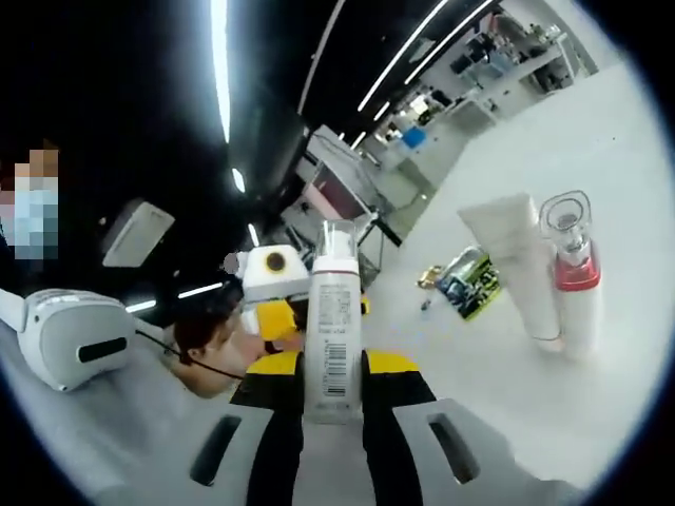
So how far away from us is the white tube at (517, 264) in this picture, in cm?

Around 11.8 cm.

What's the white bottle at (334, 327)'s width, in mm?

27 mm

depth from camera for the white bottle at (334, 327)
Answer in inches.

The camera is 4.2 in from the white bottle at (334, 327).

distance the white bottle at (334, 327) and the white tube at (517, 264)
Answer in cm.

About 13.1 cm, straight-line.

